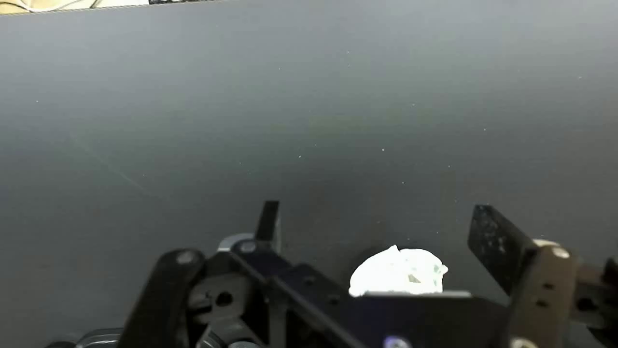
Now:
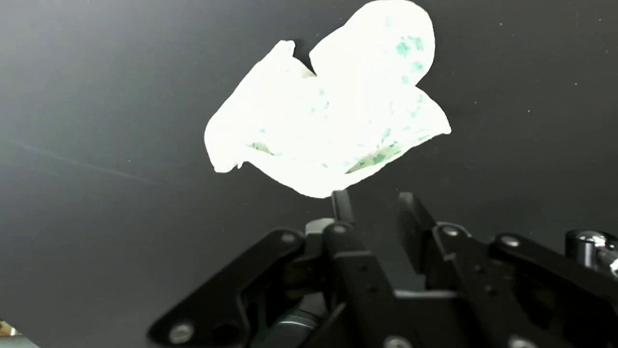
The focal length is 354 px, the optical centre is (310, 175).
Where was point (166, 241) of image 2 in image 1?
[137, 242]
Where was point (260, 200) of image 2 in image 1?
[220, 236]
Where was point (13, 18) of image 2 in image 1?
[120, 68]
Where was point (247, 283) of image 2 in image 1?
on the gripper
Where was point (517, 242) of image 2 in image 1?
on the gripper
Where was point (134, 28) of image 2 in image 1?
[192, 102]
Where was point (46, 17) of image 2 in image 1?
[141, 76]
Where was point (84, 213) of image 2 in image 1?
[88, 199]
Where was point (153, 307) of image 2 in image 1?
[95, 292]
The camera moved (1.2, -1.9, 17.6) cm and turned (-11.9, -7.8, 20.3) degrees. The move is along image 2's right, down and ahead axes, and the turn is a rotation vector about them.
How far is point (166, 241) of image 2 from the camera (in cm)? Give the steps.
Match in image 1: (137, 242)
Lens distortion: small
With the camera's turn undone = (137, 242) rotated by (11.9, 7.8, -20.3) degrees = (215, 211)
Shift in x = 215 - 166 = 49 px
Pixels from centre = 215 - 310 = -95 px
Depth = (focal length * move right - pixels from centre * move ahead) / shift = (354 * 1.2 - (-95) * 17.6) / 49 = (424.8 - (-1672)) / 49 = 2096.8 / 49 = 42.8 cm
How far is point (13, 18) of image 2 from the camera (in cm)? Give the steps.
Match in image 1: (120, 68)
Lens distortion: small
With the camera's turn undone = (120, 68) rotated by (11.9, 7.8, -20.3) degrees = (130, 61)
Shift in x = 130 - 13 = 117 px
Pixels from centre = 130 - 310 = -180 px
Depth = (focal length * move right - pixels from centre * move ahead) / shift = (354 * 1.2 - (-180) * 17.6) / 117 = (424.8 - (-3168)) / 117 = 3592.8 / 117 = 30.7 cm
